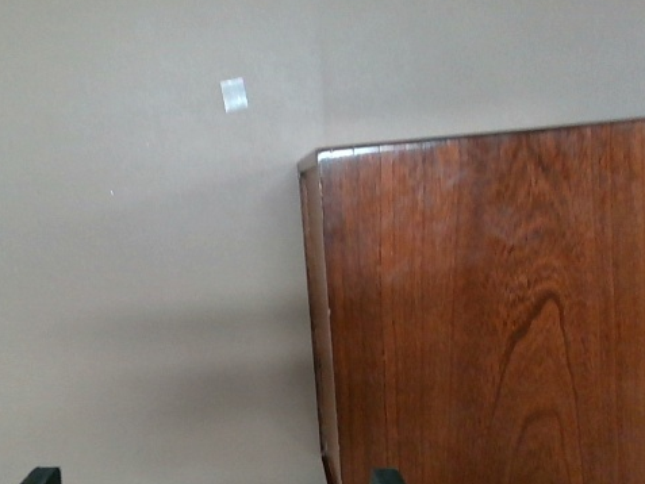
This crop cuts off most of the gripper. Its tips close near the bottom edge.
**Operator question: is the mahogany box seen at x=496, y=346 on the right of the gripper?**
yes

**0.47m forward along the gripper axis — would that still leave it short of the mahogany box seen at x=496, y=346?**
no

